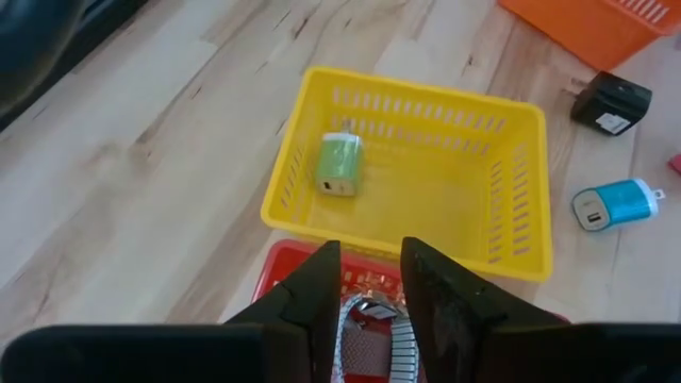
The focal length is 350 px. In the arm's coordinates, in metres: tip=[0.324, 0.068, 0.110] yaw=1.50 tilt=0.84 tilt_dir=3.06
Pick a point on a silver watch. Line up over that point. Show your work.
Silver watch: pixel (366, 326)
Spot straight below the gripper: (359, 305)
Offset right in the picture ≈ 0.005 m
Offset up in the picture ≈ -0.008 m
Picture right, in the arm's axes = (cos(yaw), sin(yaw)) = (cos(1.50), sin(1.50)) = (0.071, 0.997)
Picture up, in the arm's axes = (-sin(yaw), cos(yaw)) = (-0.997, 0.071)
Move = offset right · picture right + offset up · picture up = 0.005 · (0.071, 0.997) + (-0.008) · (-0.997, 0.071) = (0.008, 0.004) m
Goal = tip + move = (0.324, 0.068) + (0.008, 0.004) = (0.332, 0.072) m
Length of the move = √(0.008² + 0.004²) = 0.009 m
Lined up before the move (within 0.02 m)? 0.009 < 0.02, so yes
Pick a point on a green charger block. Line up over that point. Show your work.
Green charger block: pixel (339, 165)
Spot straight below the gripper: (359, 305)
Offset right in the picture ≈ -0.011 m
Offset up in the picture ≈ 0.087 m
Picture right, in the arm's axes = (cos(yaw), sin(yaw)) = (cos(1.50), sin(1.50)) = (0.071, 0.997)
Picture up, in the arm's axes = (-sin(yaw), cos(yaw)) = (-0.997, 0.071)
Move = offset right · picture right + offset up · picture up = -0.011 · (0.071, 0.997) + 0.087 · (-0.997, 0.071) = (-0.088, -0.005) m
Goal = tip + move = (0.324, 0.068) + (-0.088, -0.005) = (0.236, 0.063) m
Length of the move = √((-0.088)² + (-0.005)²) = 0.088 m
Lined up before the move (within 0.02 m)? 0.088 ≥ 0.02, so no
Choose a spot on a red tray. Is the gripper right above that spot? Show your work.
Red tray: pixel (284, 259)
Spot straight below the gripper: (359, 305)
Offset right in the picture ≈ -0.039 m
Offset up in the picture ≈ 0.019 m
Picture right, in the arm's axes = (cos(yaw), sin(yaw)) = (cos(1.50), sin(1.50)) = (0.071, 0.997)
Picture up, in the arm's axes = (-sin(yaw), cos(yaw)) = (-0.997, 0.071)
Move = offset right · picture right + offset up · picture up = -0.039 · (0.071, 0.997) + 0.019 · (-0.997, 0.071) = (-0.022, -0.038) m
Goal = tip + move = (0.324, 0.068) + (-0.022, -0.038) = (0.302, 0.030) m
Length of the move = √((-0.022)² + (-0.038)²) = 0.044 m
Lined up (within 0.02 m)? 0.044 ≥ 0.02, so no
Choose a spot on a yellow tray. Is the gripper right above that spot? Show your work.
Yellow tray: pixel (519, 192)
Spot straight below the gripper: (359, 305)
Offset right in the picture ≈ 0.099 m
Offset up in the picture ≈ 0.066 m
Picture right, in the arm's axes = (cos(yaw), sin(yaw)) = (cos(1.50), sin(1.50)) = (0.071, 0.997)
Picture up, in the arm's axes = (-sin(yaw), cos(yaw)) = (-0.997, 0.071)
Move = offset right · picture right + offset up · picture up = 0.099 · (0.071, 0.997) + 0.066 · (-0.997, 0.071) = (-0.059, 0.103) m
Goal = tip + move = (0.324, 0.068) + (-0.059, 0.103) = (0.265, 0.171) m
Length of the move = √((-0.059)² + 0.103²) = 0.119 m
Lined up (within 0.02 m)? 0.119 ≥ 0.02, so no
